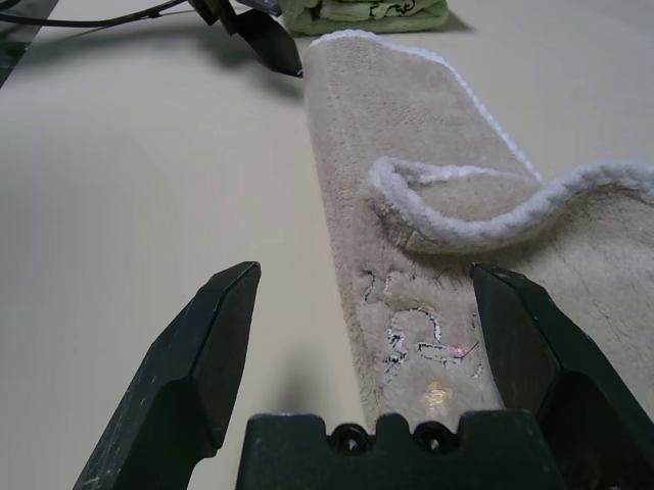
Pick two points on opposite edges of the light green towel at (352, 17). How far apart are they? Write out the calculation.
True size ≈ 15.7 cm
Edge pixels: (283, 17), (446, 17)
Size in pixels = 446 - 283 = 163 px
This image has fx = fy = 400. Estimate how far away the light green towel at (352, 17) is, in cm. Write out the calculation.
Distance from the camera = focal length · true size / size in pixels = 400 · 15.7 / 163 = 38.5 cm
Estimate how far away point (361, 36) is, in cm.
28.1
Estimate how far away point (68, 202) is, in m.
0.220
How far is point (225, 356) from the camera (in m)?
0.096
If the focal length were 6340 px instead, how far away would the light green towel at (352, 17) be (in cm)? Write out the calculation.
Distance from the camera = focal length · true size / size in pixels = 6340 · 15.7 / 163 = 610.7 cm
